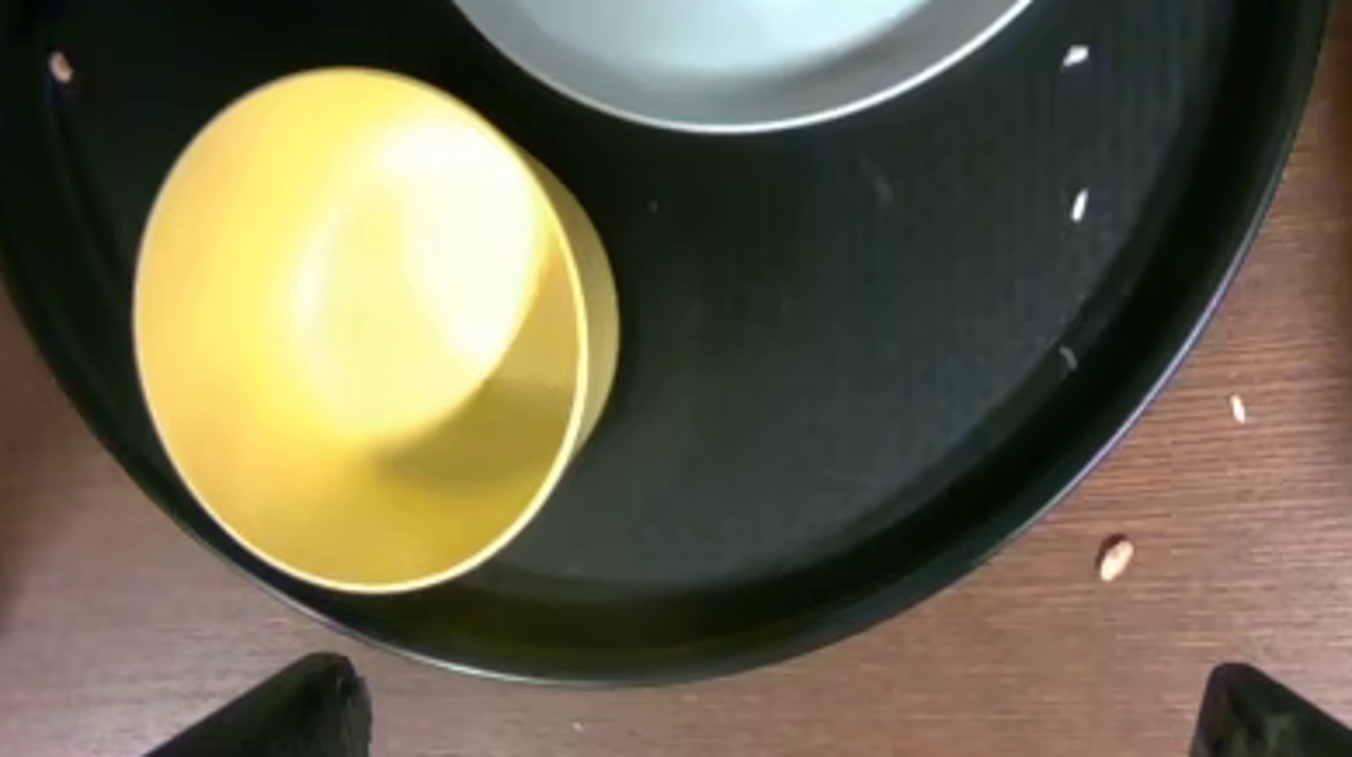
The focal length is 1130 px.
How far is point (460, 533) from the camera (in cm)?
27.2
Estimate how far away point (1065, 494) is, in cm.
24.8
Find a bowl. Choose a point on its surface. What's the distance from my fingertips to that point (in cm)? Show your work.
Where the fingertips would meet: pixel (769, 719), depth ≈ 9.5 cm
Bowl: pixel (377, 314), depth ≈ 30.3 cm
Ahead = object depth − fingertip depth = 30.3 − 9.5 = 20.8 cm
Right of the fingertips ≈ -10.6 cm
Down from the fingertips ≈ -3.3 cm
Distance = √(ahead² + right² + down²) = √(20.8² + (-10.6)² + (-3.3)²) = 23.6 cm
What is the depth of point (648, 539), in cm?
29.3
